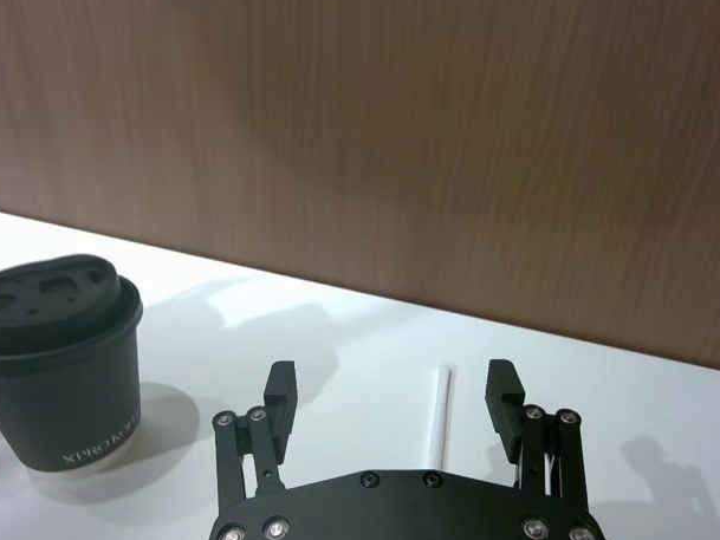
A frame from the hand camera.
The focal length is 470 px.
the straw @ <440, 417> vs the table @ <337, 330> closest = The straw.
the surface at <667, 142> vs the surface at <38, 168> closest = The surface at <667, 142>.
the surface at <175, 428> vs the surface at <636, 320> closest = The surface at <175, 428>.
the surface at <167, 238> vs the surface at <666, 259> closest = The surface at <666, 259>.
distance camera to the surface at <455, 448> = 29.9cm.
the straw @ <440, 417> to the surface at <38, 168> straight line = 52.8cm.
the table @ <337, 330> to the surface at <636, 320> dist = 25.9cm.
